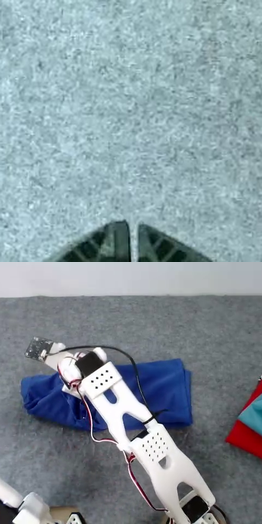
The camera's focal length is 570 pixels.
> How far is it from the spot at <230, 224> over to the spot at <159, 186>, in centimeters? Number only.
4.3
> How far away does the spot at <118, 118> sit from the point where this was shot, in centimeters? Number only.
32.1
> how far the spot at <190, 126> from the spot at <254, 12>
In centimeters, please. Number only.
7.0
